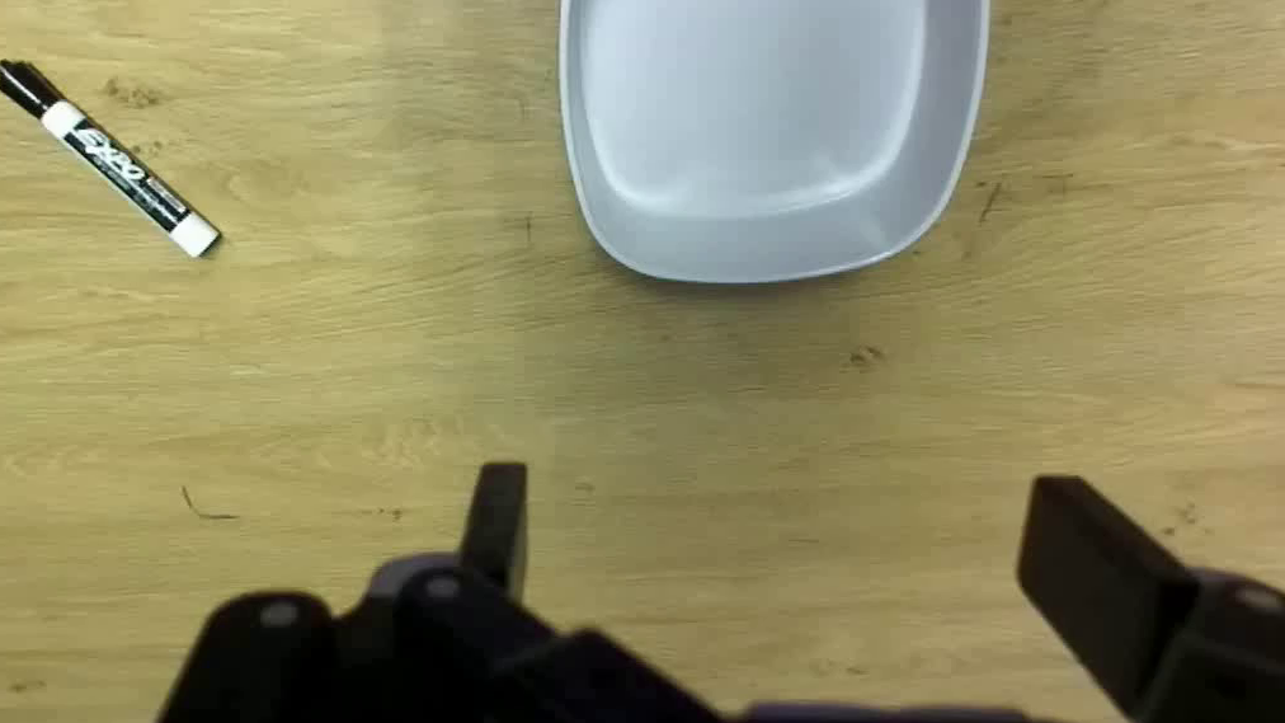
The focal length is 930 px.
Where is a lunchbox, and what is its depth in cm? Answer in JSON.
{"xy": [766, 98], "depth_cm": 45.0}
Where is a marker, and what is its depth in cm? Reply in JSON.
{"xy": [107, 162], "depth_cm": 46.8}
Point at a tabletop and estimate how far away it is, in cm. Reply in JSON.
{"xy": [334, 376], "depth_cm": 54.3}
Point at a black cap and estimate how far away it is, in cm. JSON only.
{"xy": [26, 88], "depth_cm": 44.8}
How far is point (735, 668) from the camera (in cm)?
67.6
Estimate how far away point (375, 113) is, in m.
0.458
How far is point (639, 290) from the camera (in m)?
0.511
